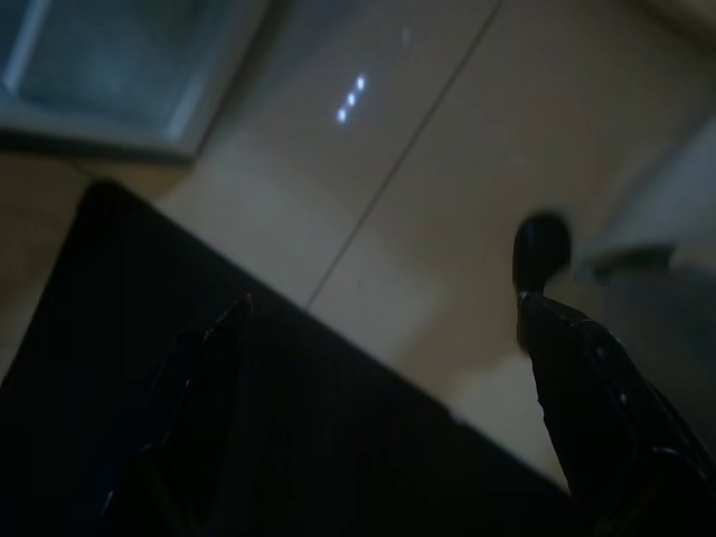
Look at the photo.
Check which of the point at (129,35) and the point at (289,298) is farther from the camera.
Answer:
point at (289,298)
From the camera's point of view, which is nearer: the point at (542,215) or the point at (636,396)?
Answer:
point at (636,396)
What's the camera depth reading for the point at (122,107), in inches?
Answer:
18.8
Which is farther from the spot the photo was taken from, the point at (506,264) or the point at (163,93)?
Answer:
point at (506,264)
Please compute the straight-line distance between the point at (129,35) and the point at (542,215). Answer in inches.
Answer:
20.2
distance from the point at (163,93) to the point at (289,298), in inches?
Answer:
12.2
